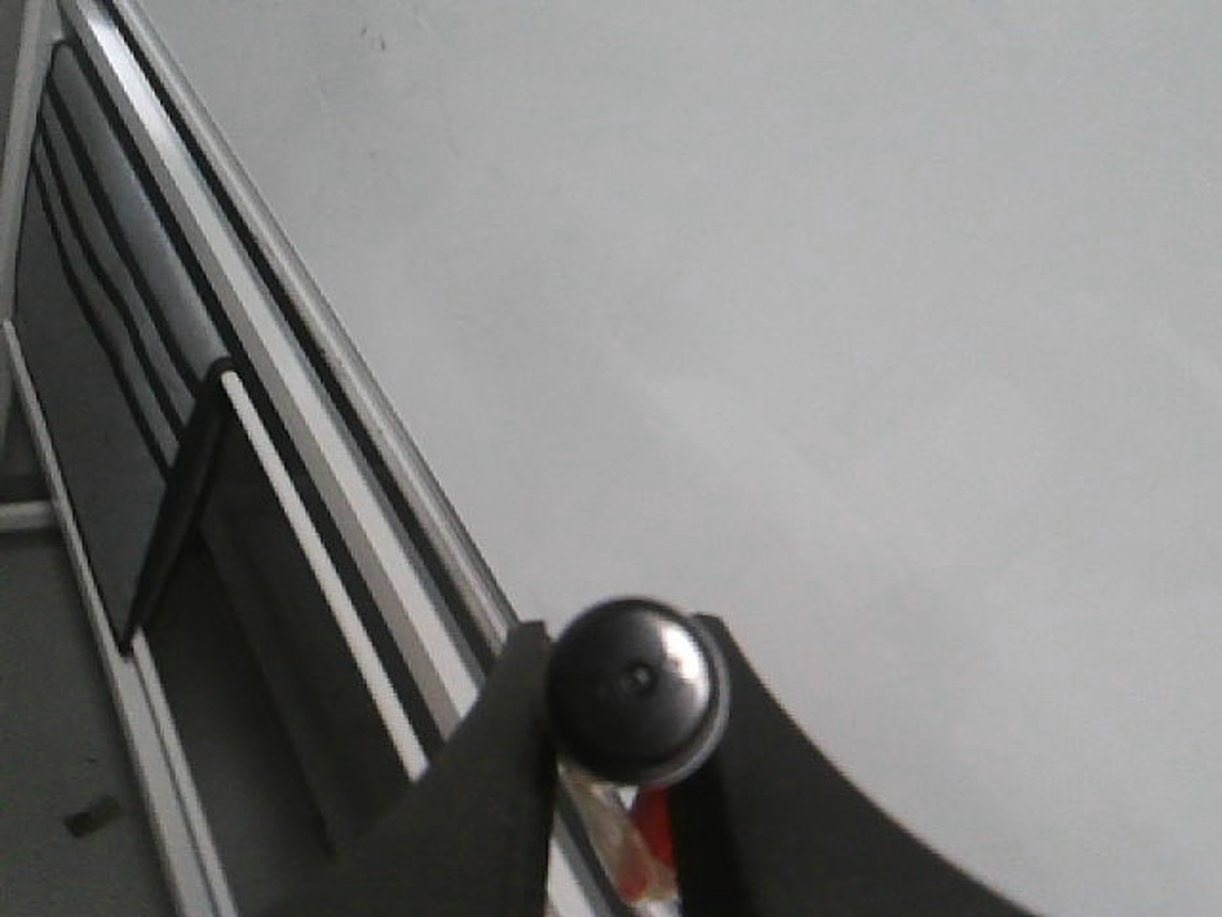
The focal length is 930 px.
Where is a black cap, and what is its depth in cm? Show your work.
Location: (638, 686)
Edge pixels: (637, 598), (637, 782)
Size in pixels = 782 - 598 = 184 px
Real size ≈ 1.5 cm
Depth = focal length · real size / size in pixels = 930 · 1.5 / 184 = 7.6 cm
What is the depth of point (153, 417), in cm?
60.9
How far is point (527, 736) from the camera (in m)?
0.085
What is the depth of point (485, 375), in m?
0.365
